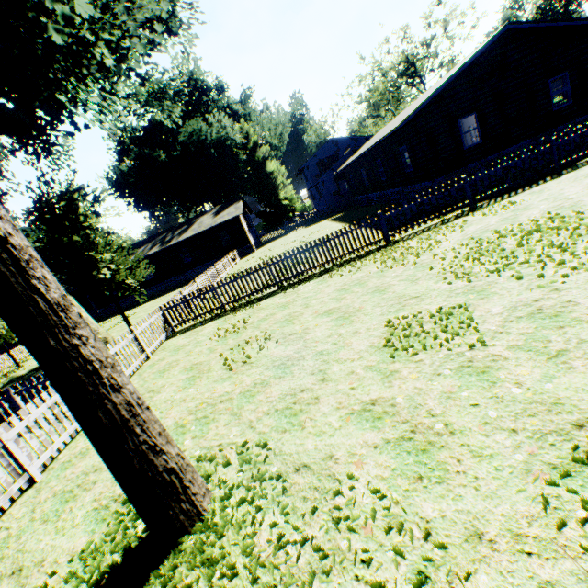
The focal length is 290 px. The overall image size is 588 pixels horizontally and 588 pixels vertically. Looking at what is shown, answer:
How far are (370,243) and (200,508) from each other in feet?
35.4

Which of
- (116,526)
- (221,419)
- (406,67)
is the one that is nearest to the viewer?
(116,526)

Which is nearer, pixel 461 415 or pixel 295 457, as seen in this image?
pixel 461 415

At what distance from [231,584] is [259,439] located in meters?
1.65

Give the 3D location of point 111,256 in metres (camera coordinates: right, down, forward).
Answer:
(-8.08, -1.65, 13.02)

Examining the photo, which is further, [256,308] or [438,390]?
[256,308]

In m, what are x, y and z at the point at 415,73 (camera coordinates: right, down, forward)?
(20.11, -36.35, 48.56)

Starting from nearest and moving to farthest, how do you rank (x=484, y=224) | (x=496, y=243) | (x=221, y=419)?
(x=221, y=419)
(x=496, y=243)
(x=484, y=224)

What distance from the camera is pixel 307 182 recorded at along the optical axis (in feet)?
178

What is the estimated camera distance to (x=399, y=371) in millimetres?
4414

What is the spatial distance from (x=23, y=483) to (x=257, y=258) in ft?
73.1

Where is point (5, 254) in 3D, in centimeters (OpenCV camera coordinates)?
(-248, -34, 253)

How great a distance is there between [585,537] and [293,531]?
2.27 metres

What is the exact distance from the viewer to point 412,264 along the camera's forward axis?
333 inches

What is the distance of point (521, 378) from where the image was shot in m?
3.43

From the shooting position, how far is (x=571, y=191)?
8.80 m

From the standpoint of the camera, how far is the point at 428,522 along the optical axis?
8.14 ft

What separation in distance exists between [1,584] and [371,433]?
5064 mm

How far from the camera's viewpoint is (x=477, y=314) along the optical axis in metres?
4.95

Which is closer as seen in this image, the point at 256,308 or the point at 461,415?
the point at 461,415

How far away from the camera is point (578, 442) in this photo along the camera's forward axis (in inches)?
102

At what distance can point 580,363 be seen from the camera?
3.30 m

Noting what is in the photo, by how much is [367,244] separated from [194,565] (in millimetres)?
11168
